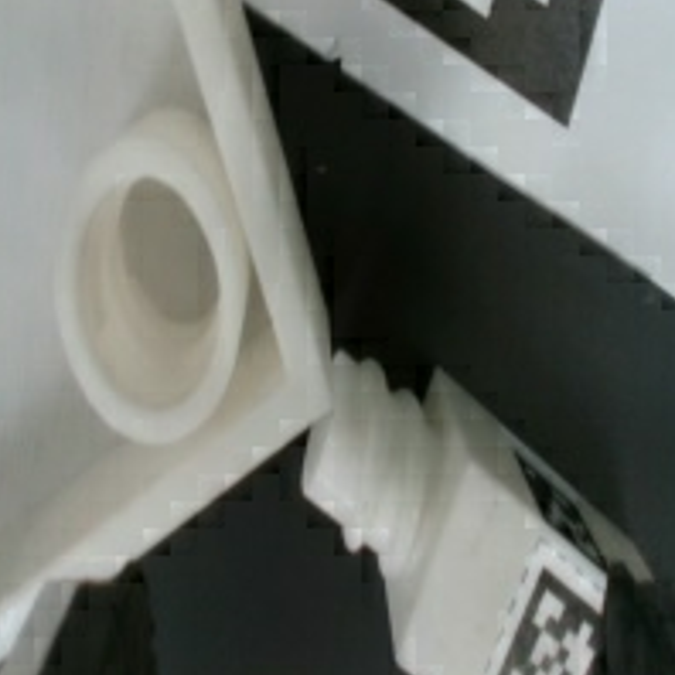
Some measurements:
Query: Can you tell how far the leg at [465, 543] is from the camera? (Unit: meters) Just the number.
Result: 0.113
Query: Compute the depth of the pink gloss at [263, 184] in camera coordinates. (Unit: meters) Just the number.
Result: Pink gloss not visible.
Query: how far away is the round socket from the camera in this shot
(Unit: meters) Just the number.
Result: 0.126
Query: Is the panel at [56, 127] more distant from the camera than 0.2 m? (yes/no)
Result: No.
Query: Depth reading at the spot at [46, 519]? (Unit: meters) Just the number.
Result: 0.130
